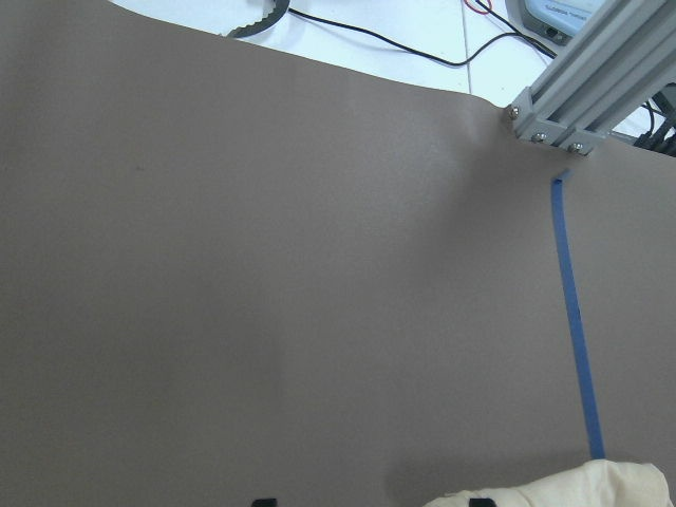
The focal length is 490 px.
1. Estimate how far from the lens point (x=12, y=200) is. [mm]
245mm
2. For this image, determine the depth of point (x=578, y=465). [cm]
27.5cm
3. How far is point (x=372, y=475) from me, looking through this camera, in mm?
240mm
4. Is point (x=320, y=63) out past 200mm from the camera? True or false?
true
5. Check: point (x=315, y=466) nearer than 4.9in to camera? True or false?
false
